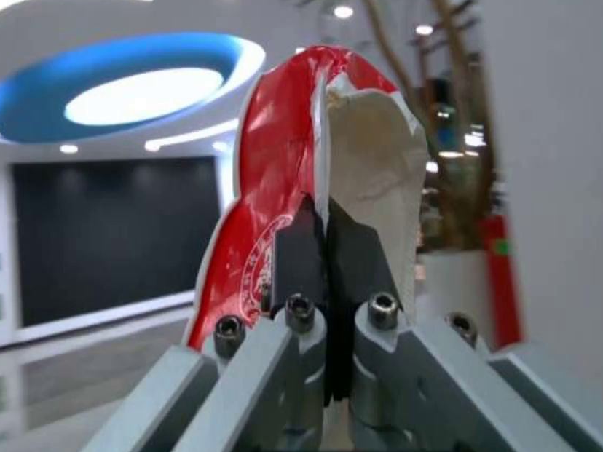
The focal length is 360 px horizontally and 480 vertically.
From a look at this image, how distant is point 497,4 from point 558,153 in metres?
0.365

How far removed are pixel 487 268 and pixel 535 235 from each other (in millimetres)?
353

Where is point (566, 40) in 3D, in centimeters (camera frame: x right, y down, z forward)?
(66.6, -35.2, 89.4)

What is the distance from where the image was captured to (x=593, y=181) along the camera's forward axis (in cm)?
87.7

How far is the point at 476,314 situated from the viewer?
1356 millimetres

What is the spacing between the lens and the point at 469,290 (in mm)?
1368

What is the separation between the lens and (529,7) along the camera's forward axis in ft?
3.128

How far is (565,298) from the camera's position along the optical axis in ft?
3.115

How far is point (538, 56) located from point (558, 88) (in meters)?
0.086

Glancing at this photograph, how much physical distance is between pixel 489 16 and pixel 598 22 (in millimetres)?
272

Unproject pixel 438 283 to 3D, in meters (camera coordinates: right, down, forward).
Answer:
(0.555, 0.178, 1.447)

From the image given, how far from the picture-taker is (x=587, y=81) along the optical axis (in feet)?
2.849

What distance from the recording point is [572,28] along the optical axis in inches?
34.70

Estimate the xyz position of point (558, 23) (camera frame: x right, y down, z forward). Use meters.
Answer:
(0.655, -0.389, 0.905)

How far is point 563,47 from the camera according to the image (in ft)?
2.957

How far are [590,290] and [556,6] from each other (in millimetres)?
549

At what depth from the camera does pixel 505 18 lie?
1.005 m

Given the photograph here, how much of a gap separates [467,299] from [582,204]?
0.538m
